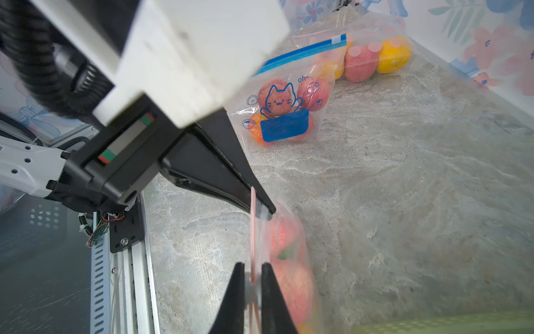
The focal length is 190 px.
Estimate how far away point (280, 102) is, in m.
0.33
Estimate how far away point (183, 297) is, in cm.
32.5
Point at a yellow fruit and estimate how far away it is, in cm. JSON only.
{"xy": [395, 52], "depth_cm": 37.3}
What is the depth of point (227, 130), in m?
0.11
